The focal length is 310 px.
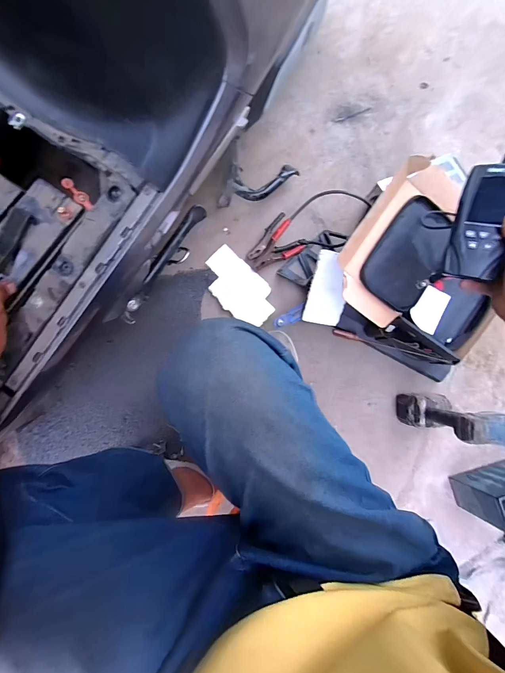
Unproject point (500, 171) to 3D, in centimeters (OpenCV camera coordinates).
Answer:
(34.2, -22.7, 42.2)

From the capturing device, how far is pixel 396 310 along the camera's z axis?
2.036 feet

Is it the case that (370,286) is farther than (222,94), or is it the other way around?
(370,286)

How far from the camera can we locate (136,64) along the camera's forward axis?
31.8 cm

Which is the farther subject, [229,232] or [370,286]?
[229,232]

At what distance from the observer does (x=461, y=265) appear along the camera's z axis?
0.456 m

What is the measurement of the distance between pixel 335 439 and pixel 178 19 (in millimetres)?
466

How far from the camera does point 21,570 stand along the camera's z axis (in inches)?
12.24

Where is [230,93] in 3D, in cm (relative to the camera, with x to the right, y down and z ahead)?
(-2.8, -31.3, 39.4)

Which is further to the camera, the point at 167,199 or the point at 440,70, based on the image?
the point at 440,70

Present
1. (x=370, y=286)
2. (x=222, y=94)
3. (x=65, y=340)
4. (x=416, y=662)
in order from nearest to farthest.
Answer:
(x=416, y=662) < (x=222, y=94) < (x=65, y=340) < (x=370, y=286)

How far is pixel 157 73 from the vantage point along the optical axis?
1.089ft

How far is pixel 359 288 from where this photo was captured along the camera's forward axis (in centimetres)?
60.3

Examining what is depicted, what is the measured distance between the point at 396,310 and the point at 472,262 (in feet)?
0.599

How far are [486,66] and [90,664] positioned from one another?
1.440 meters

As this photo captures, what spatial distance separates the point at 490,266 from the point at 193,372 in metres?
0.445

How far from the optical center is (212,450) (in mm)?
297

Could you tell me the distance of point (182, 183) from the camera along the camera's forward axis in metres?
0.434

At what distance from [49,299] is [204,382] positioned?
0.902 feet

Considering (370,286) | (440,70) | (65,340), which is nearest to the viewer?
(65,340)

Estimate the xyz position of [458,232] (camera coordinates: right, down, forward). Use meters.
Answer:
(0.304, -0.153, 0.451)

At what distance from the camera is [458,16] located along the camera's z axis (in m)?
0.857

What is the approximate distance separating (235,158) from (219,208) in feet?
0.439
